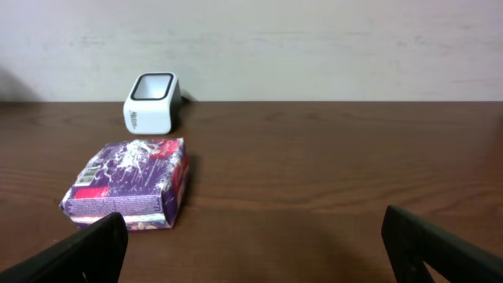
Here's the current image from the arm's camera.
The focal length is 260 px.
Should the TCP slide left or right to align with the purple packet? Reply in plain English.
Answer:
Should be left.
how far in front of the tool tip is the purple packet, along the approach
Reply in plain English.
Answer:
Roughly 0.161 m.
